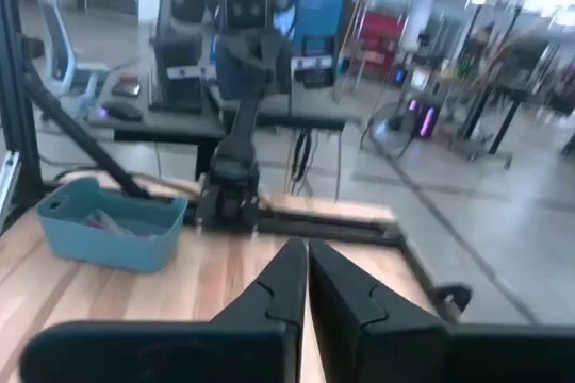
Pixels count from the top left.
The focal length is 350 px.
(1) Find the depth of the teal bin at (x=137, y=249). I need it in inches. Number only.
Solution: 20.3
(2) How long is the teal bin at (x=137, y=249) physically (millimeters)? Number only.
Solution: 208
